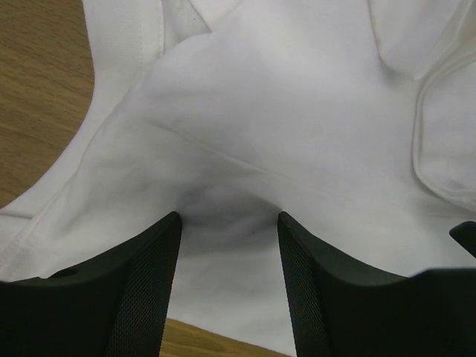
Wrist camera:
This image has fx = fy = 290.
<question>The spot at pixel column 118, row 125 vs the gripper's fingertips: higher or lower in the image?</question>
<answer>higher</answer>
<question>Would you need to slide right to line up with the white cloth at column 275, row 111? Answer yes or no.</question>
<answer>yes</answer>
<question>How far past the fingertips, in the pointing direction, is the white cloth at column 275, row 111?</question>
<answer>about 3.2 cm</answer>
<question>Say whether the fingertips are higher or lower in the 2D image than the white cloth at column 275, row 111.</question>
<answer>lower</answer>
